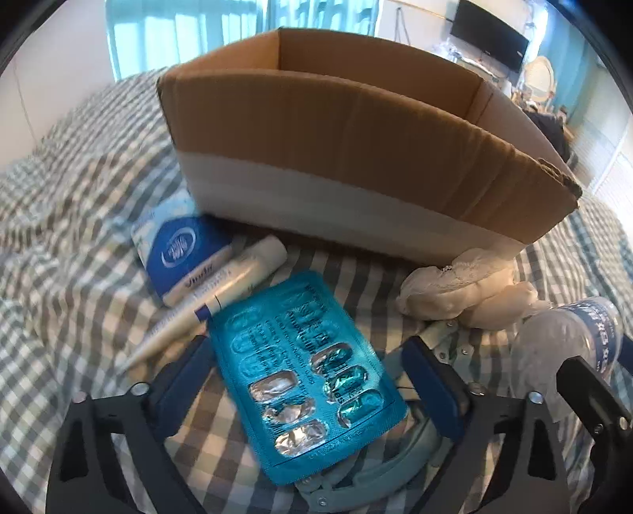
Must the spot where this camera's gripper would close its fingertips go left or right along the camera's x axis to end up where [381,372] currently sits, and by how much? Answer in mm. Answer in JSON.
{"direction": "right", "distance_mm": 33}

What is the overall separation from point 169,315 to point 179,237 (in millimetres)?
48

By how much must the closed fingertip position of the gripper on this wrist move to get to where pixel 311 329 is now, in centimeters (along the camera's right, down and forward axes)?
(0.2, -0.7, -1.7)

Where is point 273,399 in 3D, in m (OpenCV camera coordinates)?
(-0.014, 0.054, 0.092)

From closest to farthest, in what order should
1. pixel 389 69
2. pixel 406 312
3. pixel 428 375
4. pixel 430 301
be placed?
pixel 428 375
pixel 430 301
pixel 406 312
pixel 389 69

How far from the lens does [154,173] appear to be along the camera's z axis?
0.585 ft

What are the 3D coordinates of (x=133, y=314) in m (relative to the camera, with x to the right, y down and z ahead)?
(-0.102, 0.025, 0.115)

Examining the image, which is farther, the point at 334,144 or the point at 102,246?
the point at 102,246

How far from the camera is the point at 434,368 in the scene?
77 millimetres

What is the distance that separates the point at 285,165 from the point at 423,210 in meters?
0.064

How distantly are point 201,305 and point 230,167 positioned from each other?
0.224 feet

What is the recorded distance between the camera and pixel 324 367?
0.327 ft

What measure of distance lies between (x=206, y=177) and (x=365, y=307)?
0.376 feet

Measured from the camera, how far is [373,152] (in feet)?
0.267

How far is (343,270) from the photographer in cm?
14.9

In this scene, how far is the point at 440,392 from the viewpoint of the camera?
0.069 metres

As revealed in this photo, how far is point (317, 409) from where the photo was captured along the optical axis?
89 mm

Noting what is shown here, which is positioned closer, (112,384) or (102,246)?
(112,384)

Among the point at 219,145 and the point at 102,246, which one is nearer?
the point at 219,145

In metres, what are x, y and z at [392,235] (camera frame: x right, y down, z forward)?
(0.044, -0.018, 0.121)

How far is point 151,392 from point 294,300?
0.083m

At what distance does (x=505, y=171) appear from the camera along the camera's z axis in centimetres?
6.8

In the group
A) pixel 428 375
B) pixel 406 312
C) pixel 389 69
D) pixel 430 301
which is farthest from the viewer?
pixel 389 69

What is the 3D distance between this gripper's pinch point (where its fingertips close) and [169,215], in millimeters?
115

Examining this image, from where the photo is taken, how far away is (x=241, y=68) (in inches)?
4.82

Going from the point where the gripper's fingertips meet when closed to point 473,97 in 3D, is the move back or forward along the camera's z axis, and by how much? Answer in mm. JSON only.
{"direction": "forward", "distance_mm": 29}

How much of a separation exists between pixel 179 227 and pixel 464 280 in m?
0.161
